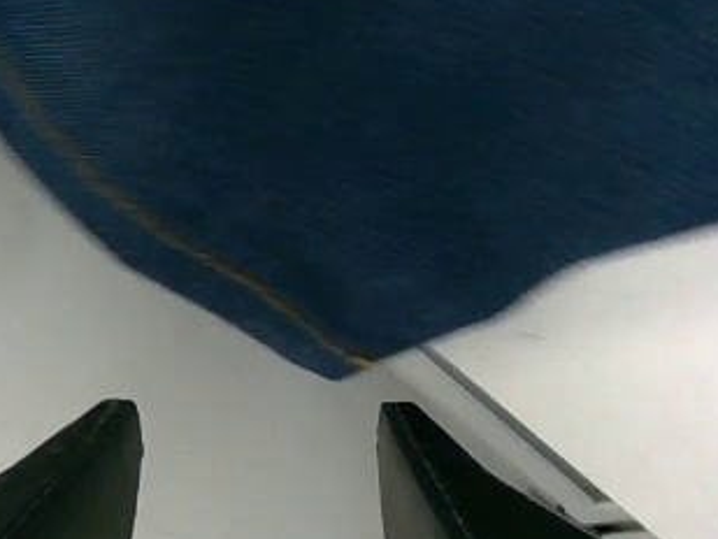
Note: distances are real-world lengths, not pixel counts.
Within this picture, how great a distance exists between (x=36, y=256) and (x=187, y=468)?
8.3cm

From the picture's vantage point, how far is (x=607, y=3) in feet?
0.402

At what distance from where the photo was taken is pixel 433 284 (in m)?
0.165

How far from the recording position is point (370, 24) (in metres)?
0.133

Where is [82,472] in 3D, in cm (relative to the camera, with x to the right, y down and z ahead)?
(-3.4, 2.5, 10.7)

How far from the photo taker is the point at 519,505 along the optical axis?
0.096 metres

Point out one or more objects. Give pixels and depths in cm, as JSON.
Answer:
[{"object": "hem", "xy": [331, 333], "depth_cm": 17.4}]

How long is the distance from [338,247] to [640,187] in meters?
0.051

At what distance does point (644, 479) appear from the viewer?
21.5cm

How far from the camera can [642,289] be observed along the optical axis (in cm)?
16.9

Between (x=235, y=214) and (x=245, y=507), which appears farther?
(x=245, y=507)

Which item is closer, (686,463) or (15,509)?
(15,509)

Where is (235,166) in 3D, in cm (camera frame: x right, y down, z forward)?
(-2.1, -1.7, 14.8)

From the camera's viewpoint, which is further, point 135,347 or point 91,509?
point 135,347

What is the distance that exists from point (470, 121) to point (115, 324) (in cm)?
16.7

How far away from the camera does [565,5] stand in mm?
125

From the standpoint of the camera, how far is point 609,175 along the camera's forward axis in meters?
0.140

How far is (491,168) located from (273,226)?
0.038 m
